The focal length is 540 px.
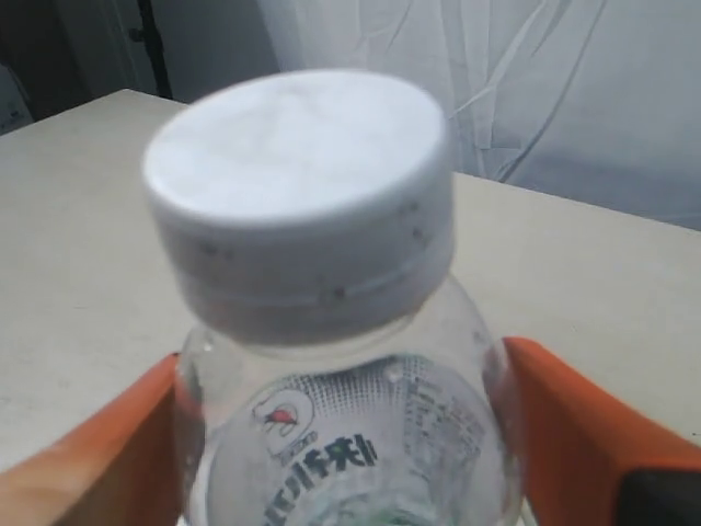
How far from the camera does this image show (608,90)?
50.0 centimetres

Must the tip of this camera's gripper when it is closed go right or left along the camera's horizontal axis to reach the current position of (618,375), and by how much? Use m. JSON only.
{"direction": "right", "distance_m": 0.170}

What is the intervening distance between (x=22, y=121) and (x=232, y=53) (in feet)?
3.27

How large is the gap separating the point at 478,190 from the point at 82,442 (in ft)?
1.66

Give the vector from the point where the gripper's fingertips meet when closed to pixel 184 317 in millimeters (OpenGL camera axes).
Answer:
(-128, -26, -297)

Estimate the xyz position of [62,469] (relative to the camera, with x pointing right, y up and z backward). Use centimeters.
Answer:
(-3.5, -2.8, -6.7)

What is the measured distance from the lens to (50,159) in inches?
26.39

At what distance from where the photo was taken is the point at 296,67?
0.72m

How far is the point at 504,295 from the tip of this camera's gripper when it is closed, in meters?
0.32

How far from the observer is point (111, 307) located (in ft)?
1.42

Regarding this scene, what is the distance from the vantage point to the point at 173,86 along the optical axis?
94.2 centimetres

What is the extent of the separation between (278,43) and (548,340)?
53.5 centimetres

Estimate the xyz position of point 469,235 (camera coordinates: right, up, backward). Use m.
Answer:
(0.108, 0.005, -0.482)

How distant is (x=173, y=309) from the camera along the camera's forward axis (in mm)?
425

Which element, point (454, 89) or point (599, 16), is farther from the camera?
point (454, 89)

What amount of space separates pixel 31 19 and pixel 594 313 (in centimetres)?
166.6

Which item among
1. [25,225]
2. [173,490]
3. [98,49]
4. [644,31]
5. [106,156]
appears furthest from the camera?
[98,49]

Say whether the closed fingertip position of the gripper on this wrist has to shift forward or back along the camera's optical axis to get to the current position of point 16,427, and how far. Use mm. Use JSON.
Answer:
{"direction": "forward", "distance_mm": 222}

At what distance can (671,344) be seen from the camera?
1.194 feet

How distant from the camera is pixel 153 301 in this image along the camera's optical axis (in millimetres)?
434

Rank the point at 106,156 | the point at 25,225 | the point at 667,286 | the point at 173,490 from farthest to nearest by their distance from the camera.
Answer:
1. the point at 106,156
2. the point at 25,225
3. the point at 667,286
4. the point at 173,490

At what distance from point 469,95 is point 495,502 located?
541 millimetres

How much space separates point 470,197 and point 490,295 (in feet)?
0.48

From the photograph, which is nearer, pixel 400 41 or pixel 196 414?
pixel 196 414

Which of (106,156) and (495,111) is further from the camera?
(106,156)

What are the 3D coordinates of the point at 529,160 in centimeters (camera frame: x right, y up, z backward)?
(19.4, 8.5, -58.1)

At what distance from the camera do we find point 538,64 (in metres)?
0.53
